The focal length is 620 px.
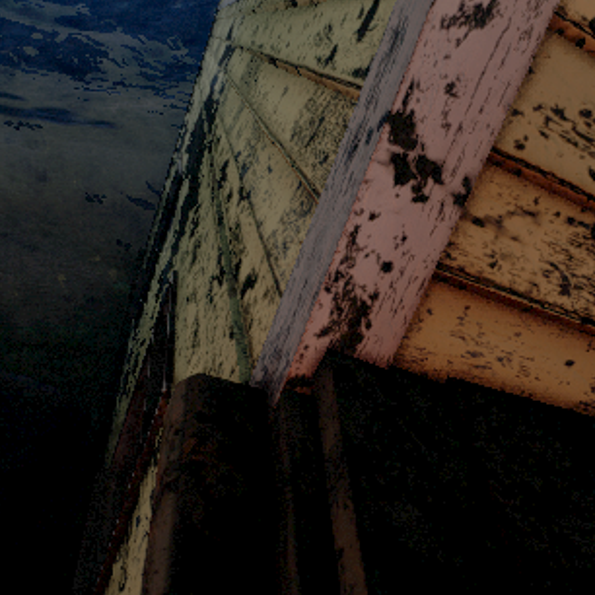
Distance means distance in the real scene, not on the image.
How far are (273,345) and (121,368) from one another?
21.3ft

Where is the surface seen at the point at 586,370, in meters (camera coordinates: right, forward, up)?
(0.59, 1.18, -0.15)

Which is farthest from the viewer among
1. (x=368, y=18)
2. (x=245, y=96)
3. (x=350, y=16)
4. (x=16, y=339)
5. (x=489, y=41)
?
(x=16, y=339)

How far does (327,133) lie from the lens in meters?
1.35

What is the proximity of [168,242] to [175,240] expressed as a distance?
0.81 m

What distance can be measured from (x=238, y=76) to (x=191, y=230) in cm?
89

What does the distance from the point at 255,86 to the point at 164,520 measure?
225 cm

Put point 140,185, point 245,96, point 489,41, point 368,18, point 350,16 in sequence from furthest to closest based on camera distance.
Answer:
point 140,185
point 245,96
point 350,16
point 368,18
point 489,41

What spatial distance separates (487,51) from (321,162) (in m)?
0.46

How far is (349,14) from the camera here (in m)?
1.50

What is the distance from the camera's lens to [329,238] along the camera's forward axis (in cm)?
104

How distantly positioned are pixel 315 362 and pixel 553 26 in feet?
2.12

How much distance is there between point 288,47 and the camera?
85.8 inches

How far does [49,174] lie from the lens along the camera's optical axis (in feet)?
50.8

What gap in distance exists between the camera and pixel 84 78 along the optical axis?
79.6ft

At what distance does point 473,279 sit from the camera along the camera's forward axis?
3.47 feet

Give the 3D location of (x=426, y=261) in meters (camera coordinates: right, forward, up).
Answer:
(0.22, 1.01, 0.06)

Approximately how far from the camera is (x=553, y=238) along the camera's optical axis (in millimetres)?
1063

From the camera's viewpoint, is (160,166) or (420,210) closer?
(420,210)

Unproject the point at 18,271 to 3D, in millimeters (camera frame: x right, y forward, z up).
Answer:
(-4461, 11416, 366)

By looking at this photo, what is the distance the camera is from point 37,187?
1486 cm

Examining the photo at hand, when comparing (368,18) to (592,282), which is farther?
(368,18)
